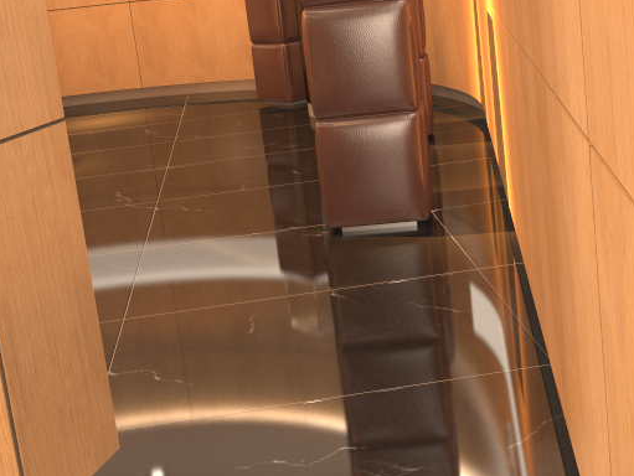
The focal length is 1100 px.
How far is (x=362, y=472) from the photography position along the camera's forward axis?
107 inches

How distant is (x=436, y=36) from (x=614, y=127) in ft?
23.6

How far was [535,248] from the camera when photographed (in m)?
3.12

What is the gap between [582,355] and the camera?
203 centimetres

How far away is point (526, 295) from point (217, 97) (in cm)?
672

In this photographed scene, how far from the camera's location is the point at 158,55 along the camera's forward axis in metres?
10.6

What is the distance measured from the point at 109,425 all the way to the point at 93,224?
3.05m

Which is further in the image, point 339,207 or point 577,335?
point 339,207

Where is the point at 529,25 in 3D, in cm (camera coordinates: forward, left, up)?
(255, -50, 50)

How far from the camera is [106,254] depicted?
5058 millimetres

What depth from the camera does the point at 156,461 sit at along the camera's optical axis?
115 inches

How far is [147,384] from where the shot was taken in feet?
11.3

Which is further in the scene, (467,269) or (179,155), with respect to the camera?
(179,155)

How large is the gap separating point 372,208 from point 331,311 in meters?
1.02

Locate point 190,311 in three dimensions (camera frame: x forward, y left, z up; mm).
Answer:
(4102, 464, -269)

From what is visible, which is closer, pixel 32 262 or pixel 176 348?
pixel 32 262

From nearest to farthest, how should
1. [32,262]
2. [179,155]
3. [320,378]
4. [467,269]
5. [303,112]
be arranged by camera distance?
1. [32,262]
2. [320,378]
3. [467,269]
4. [179,155]
5. [303,112]

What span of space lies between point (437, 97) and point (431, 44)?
0.43 m

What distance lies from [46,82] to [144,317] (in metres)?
1.72

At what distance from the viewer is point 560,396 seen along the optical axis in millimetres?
2705

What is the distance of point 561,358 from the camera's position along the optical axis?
255 cm

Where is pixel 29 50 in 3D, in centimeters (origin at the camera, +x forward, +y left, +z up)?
(243, 63, 41)

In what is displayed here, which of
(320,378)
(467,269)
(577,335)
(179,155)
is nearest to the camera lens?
(577,335)
